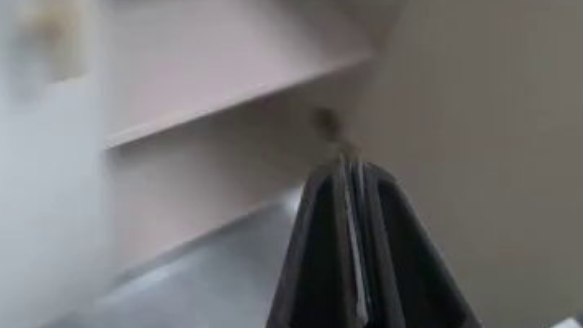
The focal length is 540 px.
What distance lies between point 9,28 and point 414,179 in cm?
54.9

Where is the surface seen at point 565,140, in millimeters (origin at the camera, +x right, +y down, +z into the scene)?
(294, -25, 562)

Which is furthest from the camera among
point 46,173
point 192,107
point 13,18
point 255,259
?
point 255,259

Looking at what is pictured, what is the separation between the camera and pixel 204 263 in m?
0.907

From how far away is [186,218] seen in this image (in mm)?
804

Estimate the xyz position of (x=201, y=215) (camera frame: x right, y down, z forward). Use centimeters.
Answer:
(-13.5, 7.9, 81.3)

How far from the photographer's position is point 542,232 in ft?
2.072

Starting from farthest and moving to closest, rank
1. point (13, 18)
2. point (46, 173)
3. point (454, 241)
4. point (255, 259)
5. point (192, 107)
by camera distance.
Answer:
1. point (255, 259)
2. point (454, 241)
3. point (192, 107)
4. point (46, 173)
5. point (13, 18)

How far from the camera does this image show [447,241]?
29.74 inches

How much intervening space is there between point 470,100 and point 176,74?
339 millimetres

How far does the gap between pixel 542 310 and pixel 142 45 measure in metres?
0.601

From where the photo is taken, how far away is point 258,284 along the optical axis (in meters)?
0.915

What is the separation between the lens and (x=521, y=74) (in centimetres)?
57.3

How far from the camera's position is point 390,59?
0.696 meters

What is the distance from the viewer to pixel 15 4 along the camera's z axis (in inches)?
12.92

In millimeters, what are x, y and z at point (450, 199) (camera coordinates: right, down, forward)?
(217, 48, 717)

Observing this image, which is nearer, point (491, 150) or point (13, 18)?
point (13, 18)

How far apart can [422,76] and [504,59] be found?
110 mm

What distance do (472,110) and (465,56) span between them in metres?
0.065

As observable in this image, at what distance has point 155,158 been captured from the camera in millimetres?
843

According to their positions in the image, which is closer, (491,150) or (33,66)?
(33,66)

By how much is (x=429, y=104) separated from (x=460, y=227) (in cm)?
18.0

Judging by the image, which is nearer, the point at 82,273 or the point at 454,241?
the point at 82,273
